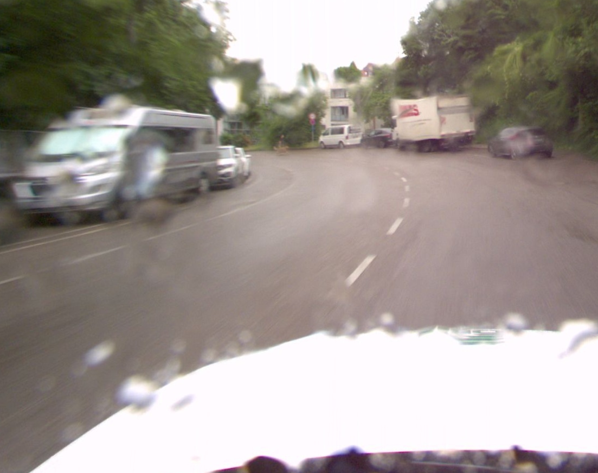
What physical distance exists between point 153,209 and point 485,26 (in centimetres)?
2969

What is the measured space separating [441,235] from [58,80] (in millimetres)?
12143

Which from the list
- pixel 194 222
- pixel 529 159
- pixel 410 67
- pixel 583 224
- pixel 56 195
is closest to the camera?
pixel 583 224

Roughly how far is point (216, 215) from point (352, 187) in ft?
17.2

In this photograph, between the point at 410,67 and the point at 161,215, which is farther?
the point at 410,67

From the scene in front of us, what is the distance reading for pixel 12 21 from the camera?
51.9 ft

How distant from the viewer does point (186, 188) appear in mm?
15613

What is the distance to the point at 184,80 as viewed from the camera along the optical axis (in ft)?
68.8

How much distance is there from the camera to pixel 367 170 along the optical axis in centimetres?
2232

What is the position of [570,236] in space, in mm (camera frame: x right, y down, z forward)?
(3624, 97, 6591)

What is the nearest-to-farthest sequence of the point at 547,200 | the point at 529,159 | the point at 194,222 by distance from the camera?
the point at 547,200, the point at 194,222, the point at 529,159

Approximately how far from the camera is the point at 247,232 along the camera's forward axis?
9.29m

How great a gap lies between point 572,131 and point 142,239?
22479 millimetres

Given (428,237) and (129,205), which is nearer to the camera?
(428,237)

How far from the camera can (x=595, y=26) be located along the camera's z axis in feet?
57.6

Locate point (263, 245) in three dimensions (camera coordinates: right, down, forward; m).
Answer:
(-0.41, 0.10, 7.90)

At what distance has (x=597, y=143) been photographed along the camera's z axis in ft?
68.4

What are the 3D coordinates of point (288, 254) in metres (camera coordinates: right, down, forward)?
(-0.07, 0.21, 7.17)

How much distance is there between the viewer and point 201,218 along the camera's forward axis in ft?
36.9

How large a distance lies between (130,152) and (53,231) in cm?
210

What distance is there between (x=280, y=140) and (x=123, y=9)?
1448 inches

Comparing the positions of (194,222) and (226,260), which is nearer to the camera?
(226,260)

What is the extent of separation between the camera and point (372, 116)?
72882 millimetres
